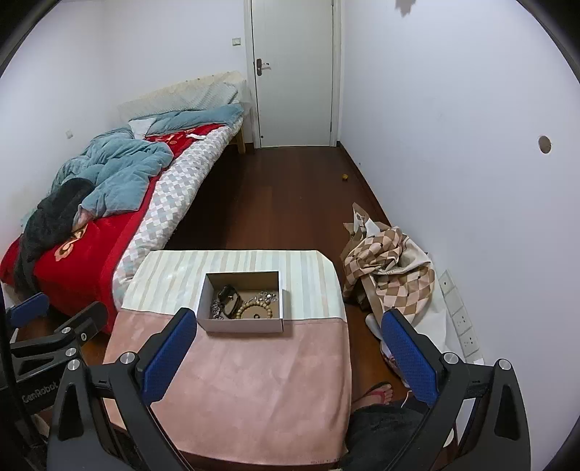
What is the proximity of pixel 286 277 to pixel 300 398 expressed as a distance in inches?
11.66

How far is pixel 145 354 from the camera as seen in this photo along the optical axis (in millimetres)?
68

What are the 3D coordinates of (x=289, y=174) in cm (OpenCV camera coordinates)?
(0.8, -60.5, 184.2)

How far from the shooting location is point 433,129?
0.687 meters

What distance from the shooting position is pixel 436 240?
2.576 ft

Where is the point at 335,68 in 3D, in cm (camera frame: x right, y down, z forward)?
(45.8, -175.7, 166.1)

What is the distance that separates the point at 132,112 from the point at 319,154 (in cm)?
218.4

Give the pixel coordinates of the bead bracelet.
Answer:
[253, 308]

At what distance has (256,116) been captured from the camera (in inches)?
80.19

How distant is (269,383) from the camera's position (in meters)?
0.377

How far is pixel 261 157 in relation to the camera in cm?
213.5

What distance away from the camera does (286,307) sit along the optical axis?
19.66 inches

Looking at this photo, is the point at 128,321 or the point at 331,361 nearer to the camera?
the point at 331,361

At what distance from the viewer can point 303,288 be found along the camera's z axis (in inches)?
20.99

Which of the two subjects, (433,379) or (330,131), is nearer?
(433,379)

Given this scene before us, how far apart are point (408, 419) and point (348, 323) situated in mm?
592

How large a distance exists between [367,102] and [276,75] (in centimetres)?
103.1

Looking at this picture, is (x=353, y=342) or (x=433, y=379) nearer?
(x=433, y=379)
